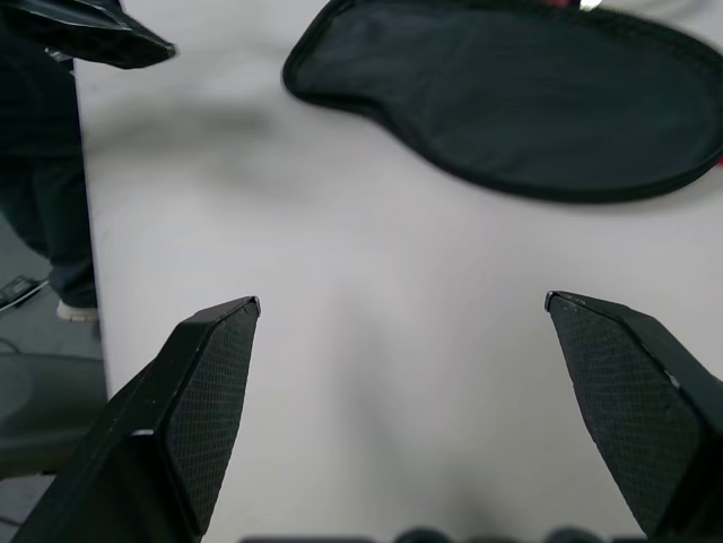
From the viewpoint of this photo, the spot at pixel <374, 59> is 29.6 centimeters away.
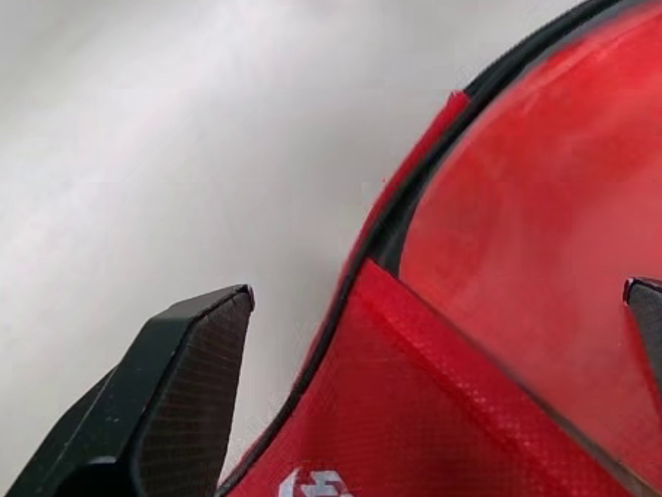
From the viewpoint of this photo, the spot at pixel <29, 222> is 22.7 centimeters away.
